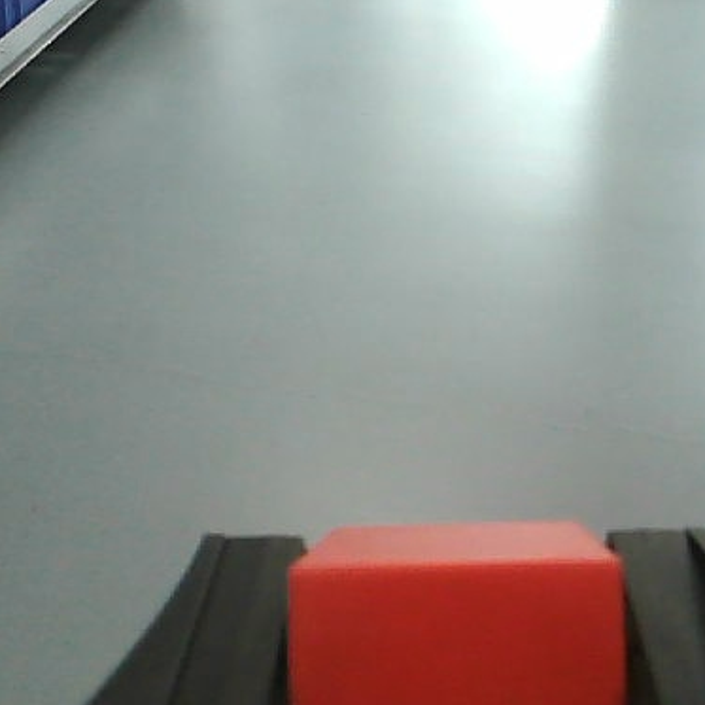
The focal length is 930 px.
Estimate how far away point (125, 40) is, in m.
2.652
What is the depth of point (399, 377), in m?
1.590
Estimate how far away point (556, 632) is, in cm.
9.6
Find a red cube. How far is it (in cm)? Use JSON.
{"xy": [458, 647], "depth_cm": 9.4}
